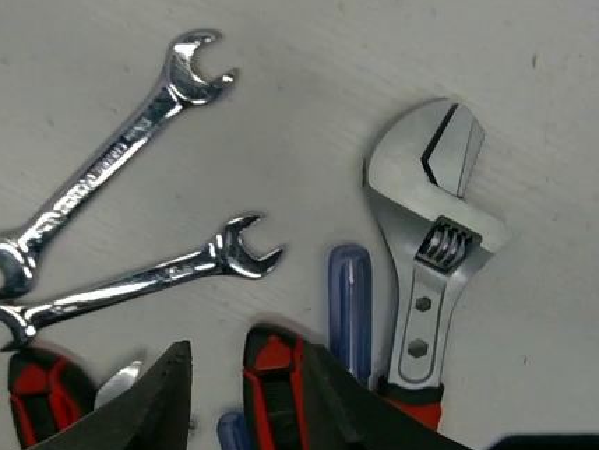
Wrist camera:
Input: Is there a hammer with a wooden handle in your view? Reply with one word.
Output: No
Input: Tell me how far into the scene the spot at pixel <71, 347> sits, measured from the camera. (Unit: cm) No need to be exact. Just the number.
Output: 25
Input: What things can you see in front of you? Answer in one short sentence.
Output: I see two silver open-ended wrenches, an adjustable wrench, blue translucent handles, and red-and-black handles.
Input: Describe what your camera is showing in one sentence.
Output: Several hand tools, including shiny wrenches and tools with blue or red-and-black handles, lie on a light grey surface, with dark gripper fingers at the bottom of the view.
